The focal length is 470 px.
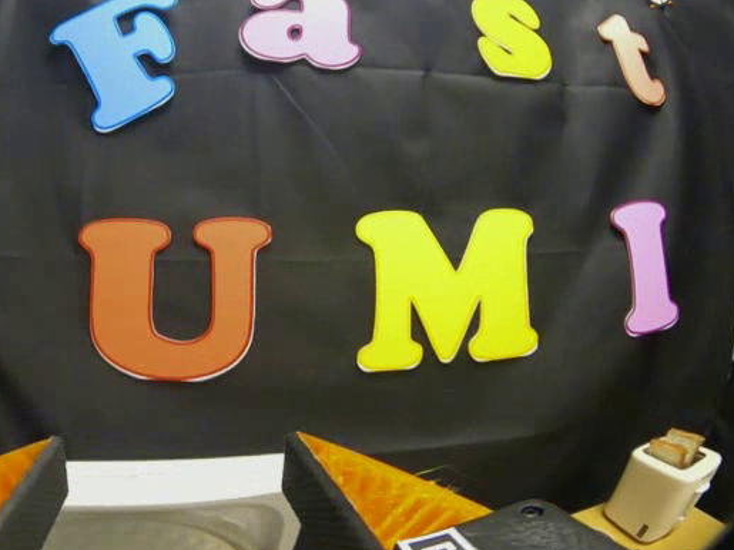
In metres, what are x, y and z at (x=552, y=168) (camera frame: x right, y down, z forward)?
(0.415, -0.235, 0.898)

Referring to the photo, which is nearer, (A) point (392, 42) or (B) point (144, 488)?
(B) point (144, 488)

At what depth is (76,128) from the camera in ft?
2.312

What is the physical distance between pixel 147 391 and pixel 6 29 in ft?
3.243

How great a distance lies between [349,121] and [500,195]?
337 millimetres

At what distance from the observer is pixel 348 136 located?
0.805 metres

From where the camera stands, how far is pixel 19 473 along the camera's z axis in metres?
0.094

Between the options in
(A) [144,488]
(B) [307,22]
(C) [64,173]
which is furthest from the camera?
(B) [307,22]

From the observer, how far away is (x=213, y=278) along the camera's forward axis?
74.5 cm

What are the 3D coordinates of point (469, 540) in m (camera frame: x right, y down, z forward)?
(0.029, 0.063, 0.082)

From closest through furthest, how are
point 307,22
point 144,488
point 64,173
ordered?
point 144,488 → point 64,173 → point 307,22

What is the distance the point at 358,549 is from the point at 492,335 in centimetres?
78.7

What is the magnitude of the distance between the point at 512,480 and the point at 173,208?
0.904 meters

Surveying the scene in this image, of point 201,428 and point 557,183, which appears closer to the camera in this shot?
point 201,428

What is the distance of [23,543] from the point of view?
0.074 m

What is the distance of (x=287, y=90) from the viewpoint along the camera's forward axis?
0.785 m

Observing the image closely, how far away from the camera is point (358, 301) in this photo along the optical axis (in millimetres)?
793

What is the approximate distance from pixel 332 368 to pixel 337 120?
502 mm

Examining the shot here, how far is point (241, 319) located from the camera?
0.751 metres

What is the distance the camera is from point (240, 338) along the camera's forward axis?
748 mm

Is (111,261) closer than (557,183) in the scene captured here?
Yes

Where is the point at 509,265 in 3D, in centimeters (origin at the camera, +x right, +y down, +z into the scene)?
(28.2, -1.6, 85.9)

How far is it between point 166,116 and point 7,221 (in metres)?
0.381
